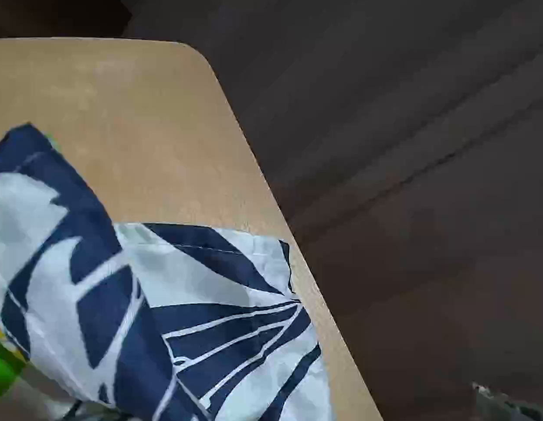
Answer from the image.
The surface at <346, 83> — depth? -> 833 mm
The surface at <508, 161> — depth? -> 649 mm
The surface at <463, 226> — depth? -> 718 mm
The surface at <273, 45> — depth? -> 940 mm
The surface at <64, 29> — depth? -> 1199 mm
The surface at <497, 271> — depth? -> 688 mm
